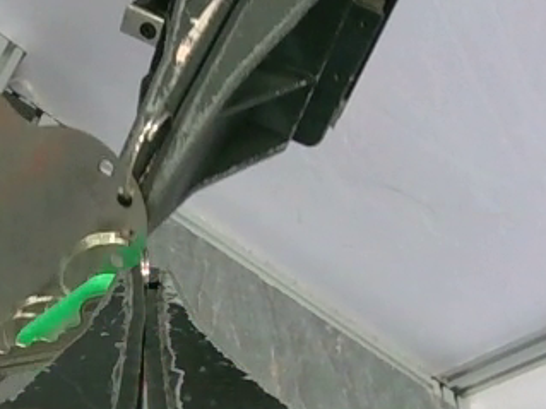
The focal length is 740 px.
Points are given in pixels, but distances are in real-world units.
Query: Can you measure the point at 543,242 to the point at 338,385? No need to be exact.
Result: 0.28m
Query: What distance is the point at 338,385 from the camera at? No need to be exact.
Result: 0.83m
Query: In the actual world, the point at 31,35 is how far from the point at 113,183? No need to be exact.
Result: 0.62m
